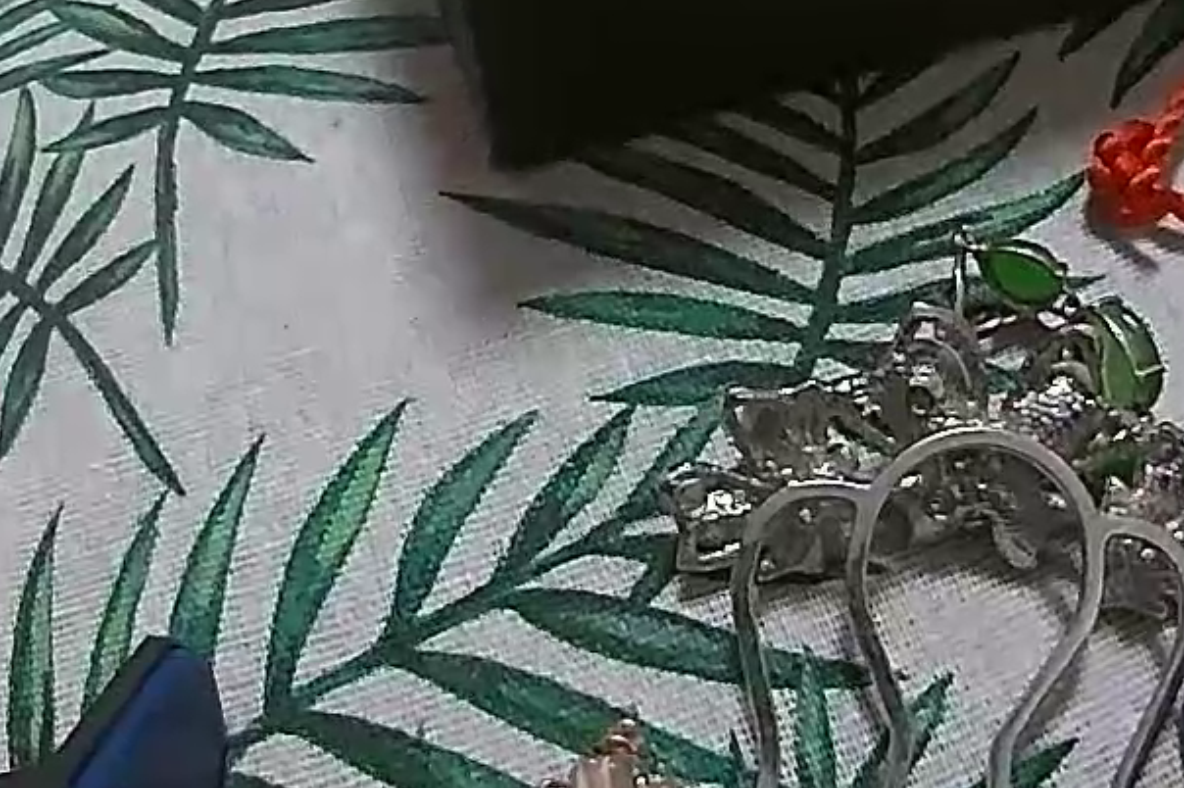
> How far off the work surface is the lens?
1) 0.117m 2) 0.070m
1)
